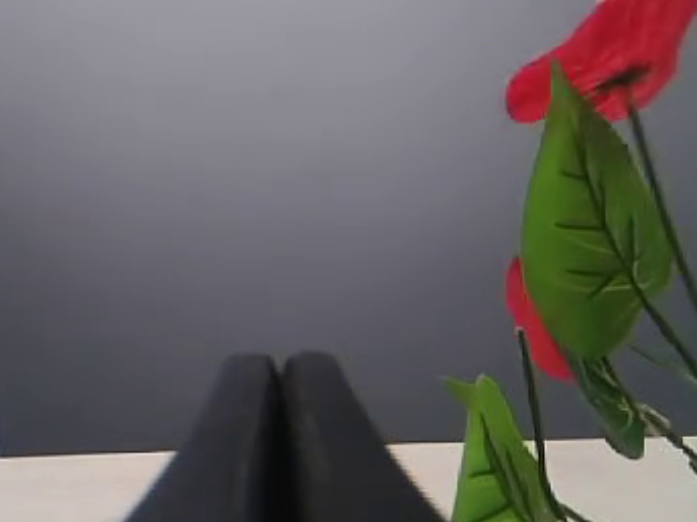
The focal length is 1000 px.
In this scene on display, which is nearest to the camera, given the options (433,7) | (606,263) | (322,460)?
(322,460)

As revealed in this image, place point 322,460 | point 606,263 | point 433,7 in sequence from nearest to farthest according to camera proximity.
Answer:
point 322,460 → point 606,263 → point 433,7

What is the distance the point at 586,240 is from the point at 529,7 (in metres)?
0.51

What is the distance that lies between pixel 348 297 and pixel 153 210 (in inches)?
7.25

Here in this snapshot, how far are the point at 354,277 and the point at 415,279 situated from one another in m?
0.05

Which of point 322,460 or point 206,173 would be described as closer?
point 322,460

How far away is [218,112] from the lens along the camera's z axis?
79.1cm

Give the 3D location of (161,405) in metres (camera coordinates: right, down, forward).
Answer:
(-0.171, 0.131, 0.921)

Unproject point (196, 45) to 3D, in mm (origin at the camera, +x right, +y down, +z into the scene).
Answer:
(-119, -168, 764)

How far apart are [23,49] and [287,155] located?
0.23m

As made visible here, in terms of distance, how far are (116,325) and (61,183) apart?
0.14 meters

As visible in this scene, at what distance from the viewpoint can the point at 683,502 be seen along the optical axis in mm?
673

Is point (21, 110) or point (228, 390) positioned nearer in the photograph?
point (228, 390)

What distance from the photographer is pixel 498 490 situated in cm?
35.2

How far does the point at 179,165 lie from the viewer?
81.3cm

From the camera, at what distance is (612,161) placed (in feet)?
0.92

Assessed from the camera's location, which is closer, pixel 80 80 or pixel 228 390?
pixel 228 390

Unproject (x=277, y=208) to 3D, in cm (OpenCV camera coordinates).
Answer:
(-5.9, -4.4, 83.3)

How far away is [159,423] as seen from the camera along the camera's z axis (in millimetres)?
928

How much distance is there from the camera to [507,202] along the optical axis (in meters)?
0.84

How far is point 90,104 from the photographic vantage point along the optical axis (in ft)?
2.57

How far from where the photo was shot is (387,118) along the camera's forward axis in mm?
799

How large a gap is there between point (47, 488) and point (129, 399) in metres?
0.23
